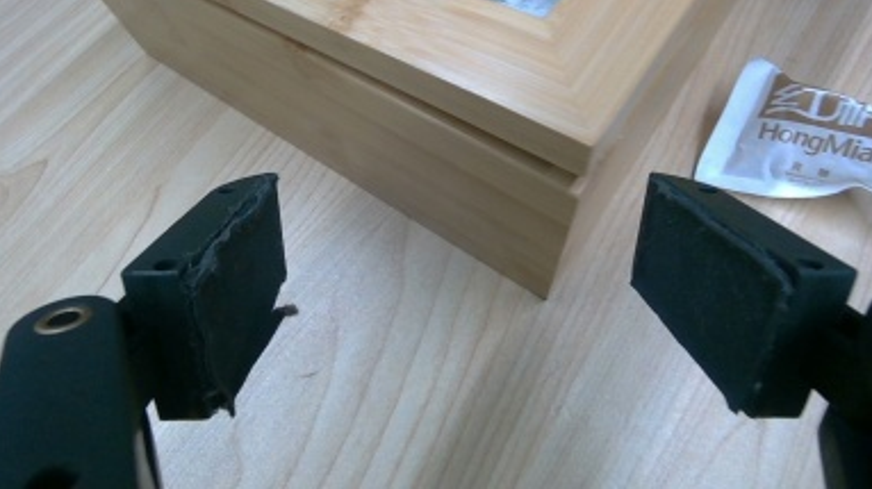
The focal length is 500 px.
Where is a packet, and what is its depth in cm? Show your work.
Location: (802, 142)
Edge pixels: (799, 197), (826, 91)
Span in pixels = √((826 - 799)² + (197 - 91)²) = 109 px
Real span ≈ 3.6 cm
Depth = focal length · real span / span in pixels = 500 · 3.6 / 109 = 16.5 cm
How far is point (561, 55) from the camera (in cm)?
9.9
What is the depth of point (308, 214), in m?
0.196
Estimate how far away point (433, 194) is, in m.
0.155
